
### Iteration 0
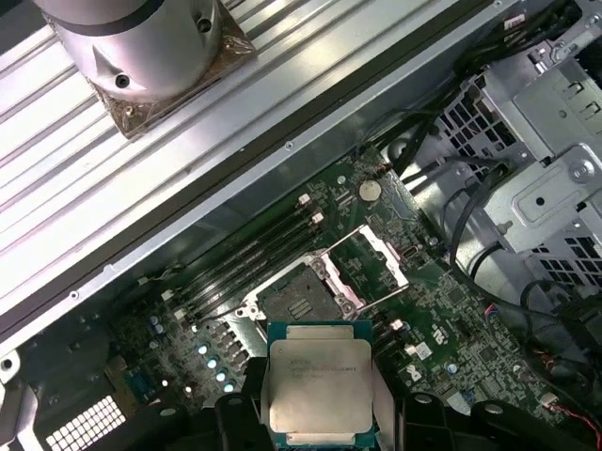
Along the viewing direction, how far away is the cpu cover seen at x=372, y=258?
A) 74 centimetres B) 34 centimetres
B) 34 centimetres
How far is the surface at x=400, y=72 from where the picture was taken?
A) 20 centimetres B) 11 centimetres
A) 20 centimetres
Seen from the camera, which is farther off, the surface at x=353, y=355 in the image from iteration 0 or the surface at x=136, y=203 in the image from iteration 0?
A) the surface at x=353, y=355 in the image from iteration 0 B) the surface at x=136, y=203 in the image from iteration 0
B) the surface at x=136, y=203 in the image from iteration 0

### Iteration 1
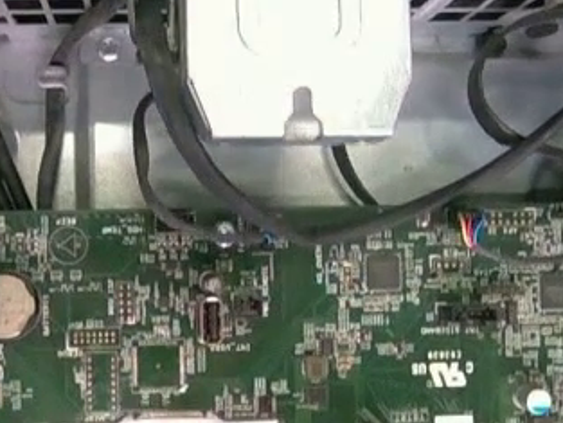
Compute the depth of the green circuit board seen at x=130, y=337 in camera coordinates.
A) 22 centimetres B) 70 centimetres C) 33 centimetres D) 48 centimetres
A) 22 centimetres
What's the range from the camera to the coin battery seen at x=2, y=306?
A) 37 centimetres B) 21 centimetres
B) 21 centimetres

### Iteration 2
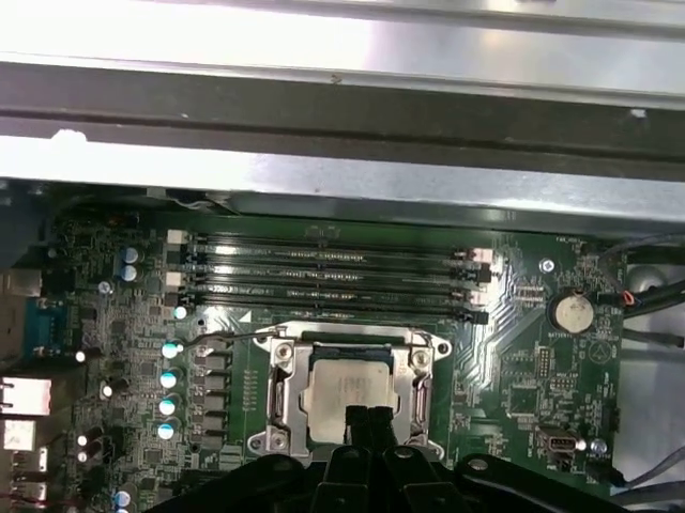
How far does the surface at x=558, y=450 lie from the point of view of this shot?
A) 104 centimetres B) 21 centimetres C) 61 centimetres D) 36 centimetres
B) 21 centimetres
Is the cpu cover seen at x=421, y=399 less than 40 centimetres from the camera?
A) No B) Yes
B) Yes
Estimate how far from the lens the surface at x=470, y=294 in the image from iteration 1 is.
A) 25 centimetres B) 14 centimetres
A) 25 centimetres
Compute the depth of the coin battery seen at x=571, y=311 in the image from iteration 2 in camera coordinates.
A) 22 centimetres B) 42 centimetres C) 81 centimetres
A) 22 centimetres
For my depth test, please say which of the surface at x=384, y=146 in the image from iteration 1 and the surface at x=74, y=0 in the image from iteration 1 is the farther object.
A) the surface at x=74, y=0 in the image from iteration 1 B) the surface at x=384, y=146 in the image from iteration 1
B) the surface at x=384, y=146 in the image from iteration 1
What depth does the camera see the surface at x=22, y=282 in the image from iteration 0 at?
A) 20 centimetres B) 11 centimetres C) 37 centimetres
C) 37 centimetres
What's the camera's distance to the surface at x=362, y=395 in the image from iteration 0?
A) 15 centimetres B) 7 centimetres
A) 15 centimetres
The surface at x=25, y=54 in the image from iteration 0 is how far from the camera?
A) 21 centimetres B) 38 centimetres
B) 38 centimetres
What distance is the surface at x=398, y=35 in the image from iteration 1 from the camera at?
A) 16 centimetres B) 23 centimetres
A) 16 centimetres
